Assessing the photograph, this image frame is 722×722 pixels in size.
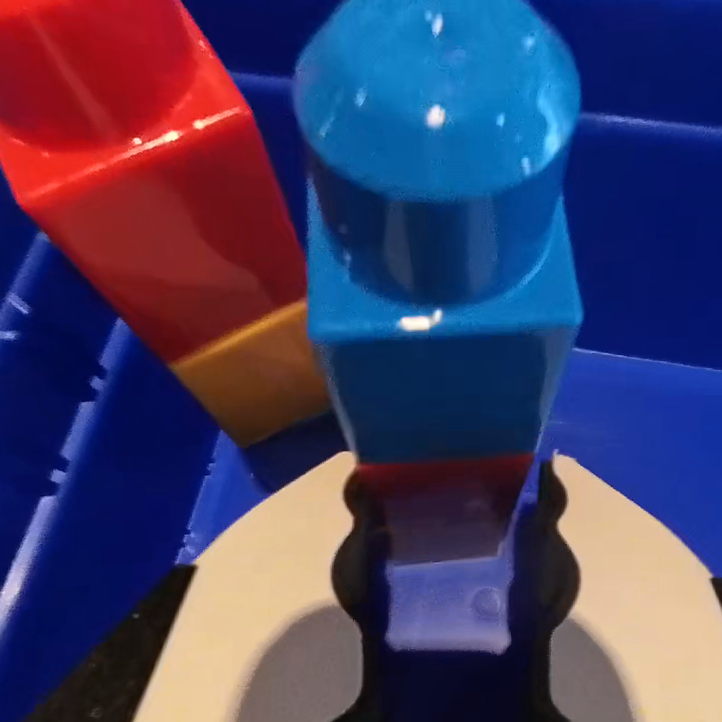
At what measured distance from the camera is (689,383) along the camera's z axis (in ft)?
0.590

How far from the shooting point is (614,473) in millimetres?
169

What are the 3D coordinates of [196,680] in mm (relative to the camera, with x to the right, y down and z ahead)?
(-20, 39, 69)

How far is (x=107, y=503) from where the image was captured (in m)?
0.155

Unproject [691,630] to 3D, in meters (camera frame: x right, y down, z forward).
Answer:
(0.044, 0.035, 0.068)

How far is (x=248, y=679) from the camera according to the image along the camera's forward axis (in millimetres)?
69

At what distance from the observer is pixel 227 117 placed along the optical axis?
9.2cm

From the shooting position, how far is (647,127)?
133 mm

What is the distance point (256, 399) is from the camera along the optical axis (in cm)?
14.3

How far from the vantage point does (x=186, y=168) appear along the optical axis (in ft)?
0.306

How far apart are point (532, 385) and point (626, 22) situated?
0.083 meters

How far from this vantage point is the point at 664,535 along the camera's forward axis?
0.286ft

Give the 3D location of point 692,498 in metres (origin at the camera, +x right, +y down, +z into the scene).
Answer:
(0.099, 0.041, 0.161)
